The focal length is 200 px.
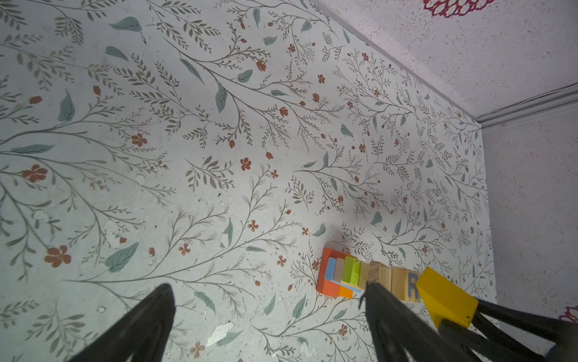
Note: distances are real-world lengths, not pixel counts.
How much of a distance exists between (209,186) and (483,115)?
875 millimetres

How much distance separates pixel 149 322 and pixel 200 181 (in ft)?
0.624

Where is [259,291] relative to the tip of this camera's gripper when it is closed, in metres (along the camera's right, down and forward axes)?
(-0.016, 0.086, 0.171)

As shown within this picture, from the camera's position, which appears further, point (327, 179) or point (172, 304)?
point (327, 179)

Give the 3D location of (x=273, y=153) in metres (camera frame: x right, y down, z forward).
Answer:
(0.002, -0.036, 0.304)

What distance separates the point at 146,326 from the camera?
7.4 cm

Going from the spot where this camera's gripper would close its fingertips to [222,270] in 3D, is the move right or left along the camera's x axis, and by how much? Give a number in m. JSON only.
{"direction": "left", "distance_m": 0.061}

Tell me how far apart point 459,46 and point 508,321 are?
0.557 metres

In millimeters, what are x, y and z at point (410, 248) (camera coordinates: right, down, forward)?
(276, 130, 404)

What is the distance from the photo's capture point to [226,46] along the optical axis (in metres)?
0.297

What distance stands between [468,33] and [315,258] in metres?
0.565

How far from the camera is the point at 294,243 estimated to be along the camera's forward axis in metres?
0.297

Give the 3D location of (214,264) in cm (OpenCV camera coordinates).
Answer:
(-7.0, 9.7, 24.7)

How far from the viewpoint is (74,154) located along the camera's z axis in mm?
207

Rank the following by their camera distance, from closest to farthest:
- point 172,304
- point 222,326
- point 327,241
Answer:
point 172,304, point 222,326, point 327,241

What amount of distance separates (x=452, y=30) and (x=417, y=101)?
0.143 m

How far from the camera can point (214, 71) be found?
11.16 inches

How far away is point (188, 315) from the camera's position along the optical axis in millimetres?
228

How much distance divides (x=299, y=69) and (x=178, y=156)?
243mm

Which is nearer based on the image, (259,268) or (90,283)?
(90,283)

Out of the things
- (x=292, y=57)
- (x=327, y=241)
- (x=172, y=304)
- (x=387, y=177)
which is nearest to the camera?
(x=172, y=304)

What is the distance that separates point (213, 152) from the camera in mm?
266

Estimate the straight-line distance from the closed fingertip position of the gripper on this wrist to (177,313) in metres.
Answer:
0.188

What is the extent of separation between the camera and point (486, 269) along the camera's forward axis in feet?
1.689

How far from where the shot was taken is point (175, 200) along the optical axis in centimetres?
23.9

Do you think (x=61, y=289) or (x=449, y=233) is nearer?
(x=61, y=289)

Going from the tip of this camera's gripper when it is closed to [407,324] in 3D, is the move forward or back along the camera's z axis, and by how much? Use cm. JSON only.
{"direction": "back", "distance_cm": 2.7}
